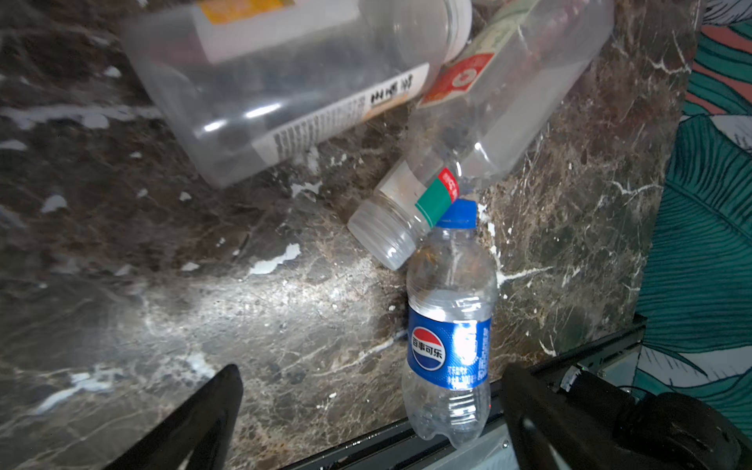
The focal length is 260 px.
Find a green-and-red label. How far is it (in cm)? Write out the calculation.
Location: (442, 193)
Edges: (424, 215), (454, 178)
Size in pixels = sqrt((454 - 424)**2 + (215 - 178)**2) = 48 px
Actual size ~ 2.6 cm
Depth = focal length * actual size / size in pixels = 260 * 2.6 / 48 = 14.1 cm
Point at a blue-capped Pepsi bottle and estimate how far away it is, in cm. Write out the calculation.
Location: (452, 291)
Edges: (409, 321), (490, 325)
Size in pixels = sqrt((490 - 409)**2 + (325 - 321)**2) = 81 px
Actual size ~ 5.2 cm
Depth = focal length * actual size / size in pixels = 260 * 5.2 / 81 = 16.7 cm
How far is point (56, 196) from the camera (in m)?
0.109
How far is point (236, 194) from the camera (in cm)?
14.0
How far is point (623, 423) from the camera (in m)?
0.294
